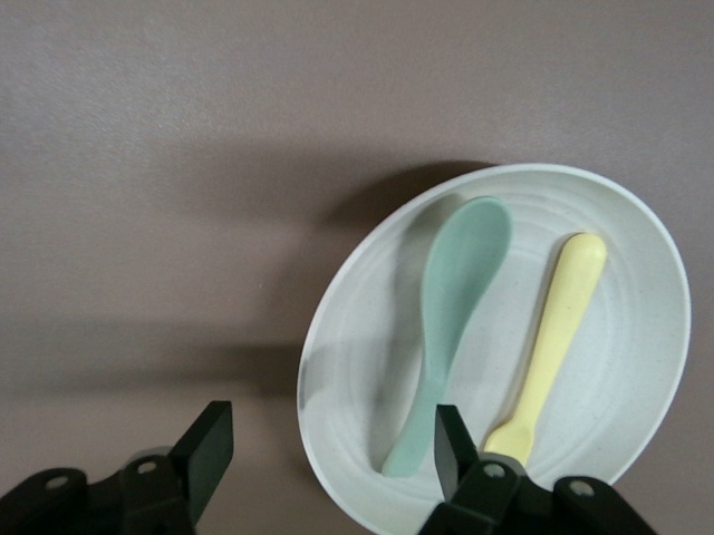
Operator: Is the spoon seen at (470, 247) down or up from the plate seen at (610, 396) as it appears in the image?
[a] down [b] up
Robot: [b] up
Operator: Would moving the gripper ahead by 36 millimeters carry its fingertips past the plate seen at (610, 396)?
[a] Yes [b] No
Robot: [b] No
Operator: is the spoon seen at (470, 247) to the right of the robot's gripper?
[a] Yes [b] No
Robot: [a] Yes
Operator: For the plate seen at (610, 396) to end up horizontally centred in the image, which way sideways does it need to move?
[a] left [b] right
Robot: [a] left
